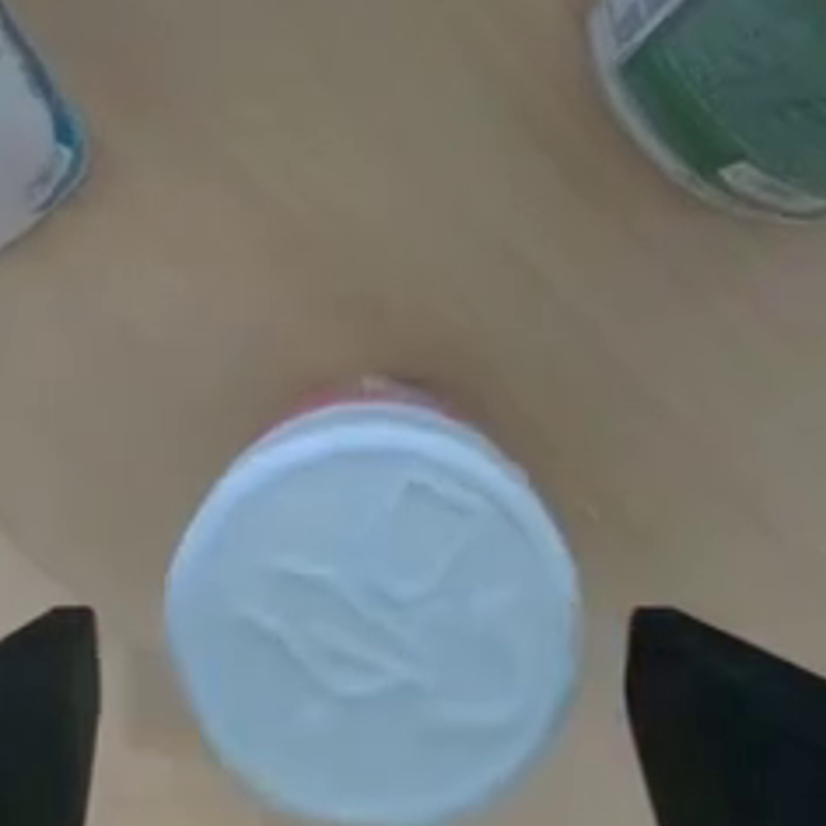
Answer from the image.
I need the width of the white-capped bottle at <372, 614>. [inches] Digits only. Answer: 1.5
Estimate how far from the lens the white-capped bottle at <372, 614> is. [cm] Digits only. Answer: 10.5
